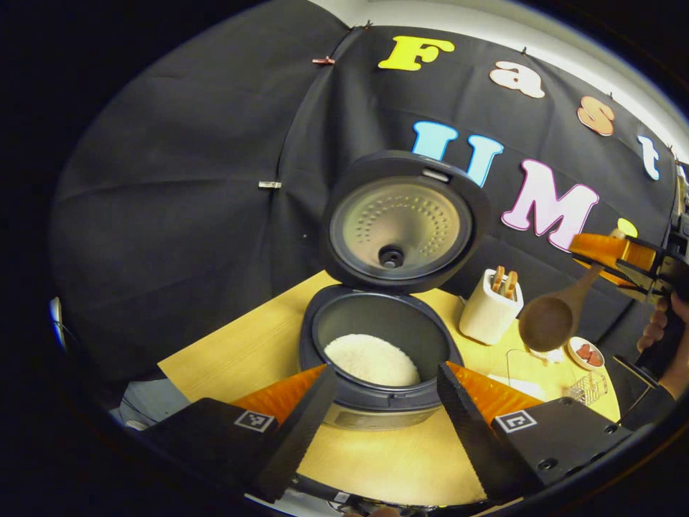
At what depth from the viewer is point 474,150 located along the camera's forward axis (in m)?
0.627

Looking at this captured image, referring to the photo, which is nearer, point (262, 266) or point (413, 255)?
point (413, 255)

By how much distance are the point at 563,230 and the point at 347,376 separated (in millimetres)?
872

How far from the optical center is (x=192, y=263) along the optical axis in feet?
2.302

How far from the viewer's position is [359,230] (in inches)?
12.63

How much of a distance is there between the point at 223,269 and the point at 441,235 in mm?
836

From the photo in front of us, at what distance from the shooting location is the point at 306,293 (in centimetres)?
60.4

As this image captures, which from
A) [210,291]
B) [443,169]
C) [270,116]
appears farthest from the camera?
[210,291]

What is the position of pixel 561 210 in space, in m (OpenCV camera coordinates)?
(0.745, -0.207, 0.515)

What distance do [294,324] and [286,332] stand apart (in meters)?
0.032

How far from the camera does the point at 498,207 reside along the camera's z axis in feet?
2.122

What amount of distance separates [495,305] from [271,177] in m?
0.948

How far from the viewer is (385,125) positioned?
0.744 metres

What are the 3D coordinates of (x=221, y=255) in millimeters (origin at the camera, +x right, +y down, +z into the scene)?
(-489, -17, 813)

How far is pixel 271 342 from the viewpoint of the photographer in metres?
0.415

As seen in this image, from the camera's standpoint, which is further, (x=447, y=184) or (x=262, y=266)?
(x=262, y=266)

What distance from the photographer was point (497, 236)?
67.3 cm

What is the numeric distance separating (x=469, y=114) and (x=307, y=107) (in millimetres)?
660

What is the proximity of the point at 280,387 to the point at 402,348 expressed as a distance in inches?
12.77

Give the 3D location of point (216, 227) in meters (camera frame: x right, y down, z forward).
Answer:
(-0.479, -0.129, 0.747)

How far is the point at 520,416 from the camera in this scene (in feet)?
0.156

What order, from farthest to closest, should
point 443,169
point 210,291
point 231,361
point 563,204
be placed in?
point 210,291
point 563,204
point 231,361
point 443,169

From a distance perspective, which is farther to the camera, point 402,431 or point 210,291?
point 210,291
